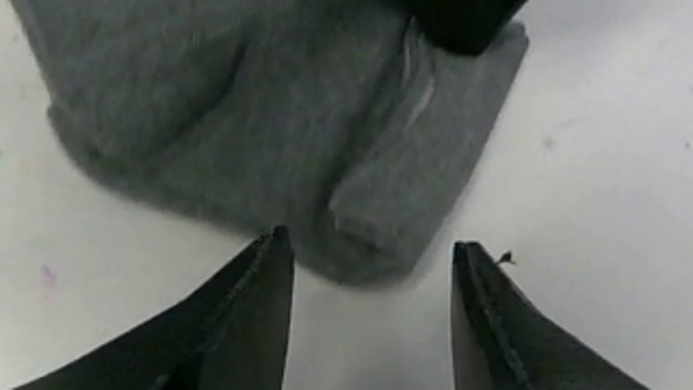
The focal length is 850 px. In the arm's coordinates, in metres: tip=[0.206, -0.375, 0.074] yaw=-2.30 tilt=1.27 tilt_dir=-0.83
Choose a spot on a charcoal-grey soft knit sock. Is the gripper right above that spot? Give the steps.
Charcoal-grey soft knit sock: at (241, 81)
Going straight down, the gripper lands at: (304, 319)
Error right in the image ≈ -0.021 m
Error up in the image ≈ 0.056 m
Image right, in the arm's axes = (cos(yaw), sin(yaw)) = (cos(-2.30), sin(-2.30)) = (-0.666, -0.746)
Image up, in the arm's axes = (-sin(yaw), cos(yaw)) = (0.746, -0.666)
Move = error right × image right + error up × image up = -0.021 × (-0.666, -0.746) + 0.056 × (0.746, -0.666) = (0.056, -0.022) m
Target = tip + move = (0.206, -0.375) + (0.056, -0.022) = (0.262, -0.397) m
Length of the move = √(0.056² + (-0.022)²) = 0.060 m
Lined up (within 0.02 m)? 0.060 ≥ 0.02, so no
